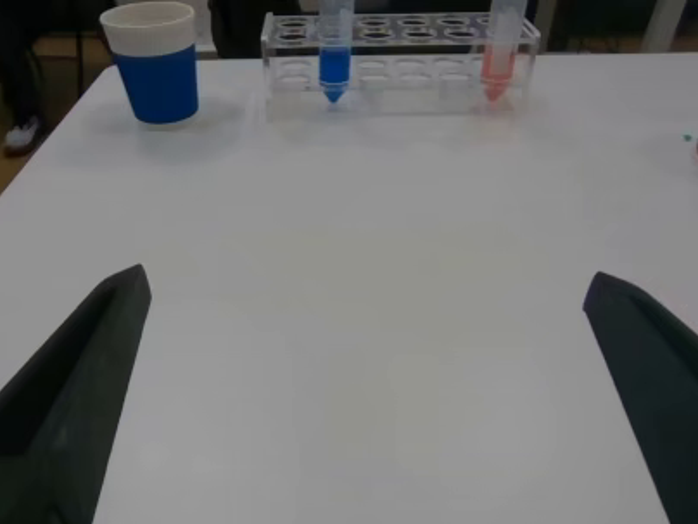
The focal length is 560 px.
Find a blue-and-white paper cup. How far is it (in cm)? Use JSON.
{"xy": [158, 61], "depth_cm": 45.6}
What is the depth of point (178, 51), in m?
0.461
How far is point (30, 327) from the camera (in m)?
0.320
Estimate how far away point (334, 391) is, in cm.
28.3
